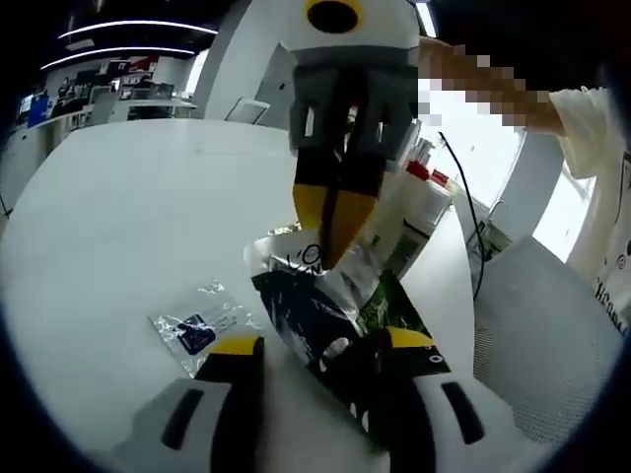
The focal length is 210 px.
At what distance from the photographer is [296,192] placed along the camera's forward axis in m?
0.116

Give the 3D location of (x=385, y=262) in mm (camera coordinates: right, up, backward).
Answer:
(59, -25, -183)

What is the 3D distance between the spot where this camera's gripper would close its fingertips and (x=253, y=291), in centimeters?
5.8

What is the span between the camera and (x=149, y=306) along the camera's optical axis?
0.101m

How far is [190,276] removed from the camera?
0.139m

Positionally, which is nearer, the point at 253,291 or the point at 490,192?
the point at 253,291

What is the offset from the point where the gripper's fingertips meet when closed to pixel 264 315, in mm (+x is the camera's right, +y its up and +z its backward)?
(-37, -8, -15)

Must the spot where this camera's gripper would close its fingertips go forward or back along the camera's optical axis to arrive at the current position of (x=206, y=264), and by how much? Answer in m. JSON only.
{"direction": "forward", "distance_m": 0.032}

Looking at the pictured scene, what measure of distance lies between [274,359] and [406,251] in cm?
13.4

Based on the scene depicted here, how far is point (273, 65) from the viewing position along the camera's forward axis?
2582mm

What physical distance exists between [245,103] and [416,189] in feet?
3.851

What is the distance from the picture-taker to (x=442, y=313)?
0.691 feet

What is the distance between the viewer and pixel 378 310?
0.401 ft

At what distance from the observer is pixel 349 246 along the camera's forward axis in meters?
0.110

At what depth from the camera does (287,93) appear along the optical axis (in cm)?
264.5

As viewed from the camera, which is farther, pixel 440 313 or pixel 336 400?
pixel 440 313

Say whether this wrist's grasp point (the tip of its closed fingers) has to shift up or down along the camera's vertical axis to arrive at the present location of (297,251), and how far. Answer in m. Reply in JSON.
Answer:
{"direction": "up", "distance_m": 0.042}

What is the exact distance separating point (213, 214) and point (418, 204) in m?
0.212

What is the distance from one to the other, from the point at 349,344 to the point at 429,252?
32.8 centimetres

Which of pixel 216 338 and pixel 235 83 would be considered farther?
pixel 235 83

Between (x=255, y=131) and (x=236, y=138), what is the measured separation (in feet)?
0.935

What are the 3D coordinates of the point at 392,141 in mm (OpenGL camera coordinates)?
(39, 50, -97)

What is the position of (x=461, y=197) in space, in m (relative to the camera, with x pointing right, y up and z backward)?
(1.610, 0.430, -1.936)

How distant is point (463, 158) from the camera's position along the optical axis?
6.067 ft

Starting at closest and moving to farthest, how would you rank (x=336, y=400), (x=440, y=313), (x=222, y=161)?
(x=336, y=400) → (x=440, y=313) → (x=222, y=161)

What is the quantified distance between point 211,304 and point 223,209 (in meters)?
0.139

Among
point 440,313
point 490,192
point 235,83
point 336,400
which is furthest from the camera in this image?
point 235,83
